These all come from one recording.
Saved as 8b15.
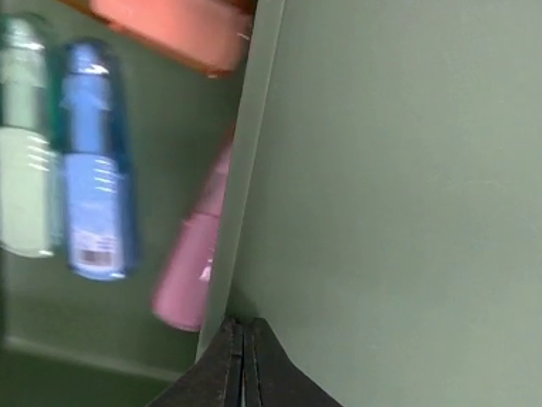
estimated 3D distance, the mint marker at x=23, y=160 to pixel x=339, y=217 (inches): 4.7
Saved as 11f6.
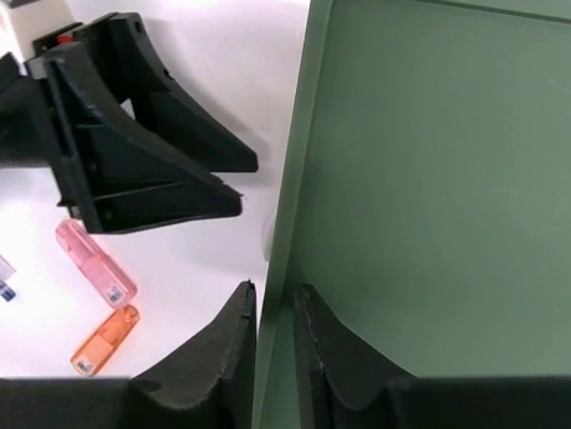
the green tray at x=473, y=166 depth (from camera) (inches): 5.1
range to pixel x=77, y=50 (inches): 9.1
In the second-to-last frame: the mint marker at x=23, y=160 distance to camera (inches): 7.6
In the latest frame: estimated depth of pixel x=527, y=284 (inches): 5.4
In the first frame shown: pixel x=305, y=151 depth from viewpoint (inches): 5.1
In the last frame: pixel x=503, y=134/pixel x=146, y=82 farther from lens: pixel x=146, y=82
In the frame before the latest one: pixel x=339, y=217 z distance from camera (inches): 5.4
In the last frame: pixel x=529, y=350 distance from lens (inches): 5.6
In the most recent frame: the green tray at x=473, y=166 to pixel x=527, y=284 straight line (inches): 1.5
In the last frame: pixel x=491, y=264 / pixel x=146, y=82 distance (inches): 9.2
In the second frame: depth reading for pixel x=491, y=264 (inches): 5.4
